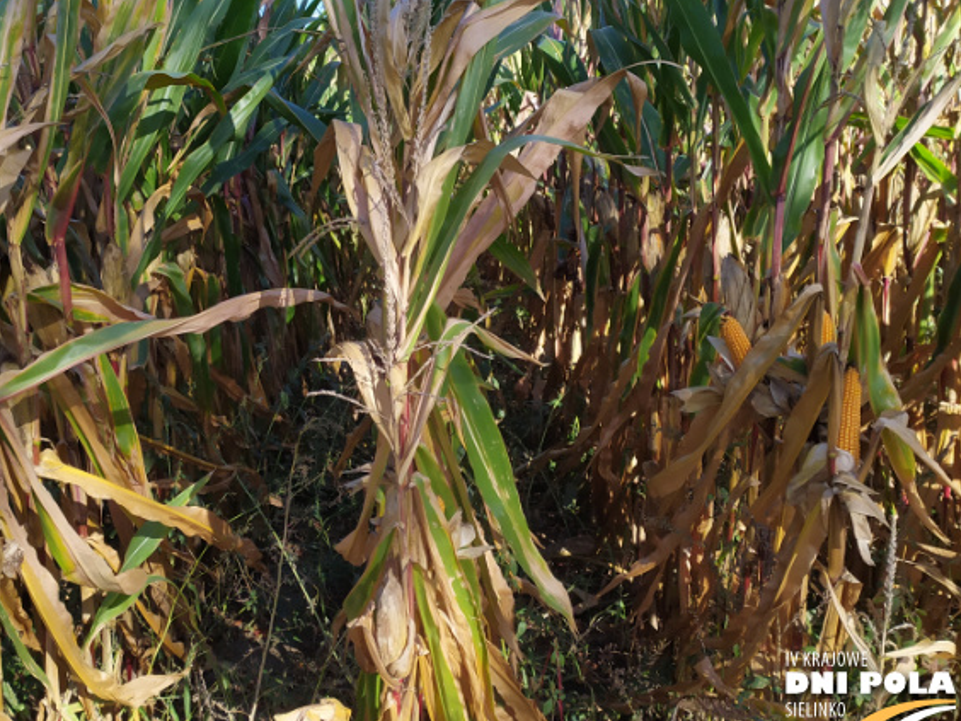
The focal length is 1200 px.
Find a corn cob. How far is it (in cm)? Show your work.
Location: (851, 415)
Edge pixels: (852, 367), (854, 459)
Apparent span = sqrt((854 - 852)^2 + (459 - 367)^2) = 92 px
Real span: about 15.3 cm
Depth = focal length * real span / apparent span = 1200 * 15.3 / 92 = 199.6 cm
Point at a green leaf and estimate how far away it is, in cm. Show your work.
Location: (501, 481)
Edge pixels: (454, 358), (573, 628)
Apparent span = sqrt((573 - 454)^2 + (628 - 358)^2) = 295 px
Real span: about 48.1 cm
Depth = focal length * real span / apparent span = 1200 * 48.1 / 295 = 195.7 cm
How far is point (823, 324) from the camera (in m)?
1.982
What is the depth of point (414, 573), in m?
1.928
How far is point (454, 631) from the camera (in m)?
1.955
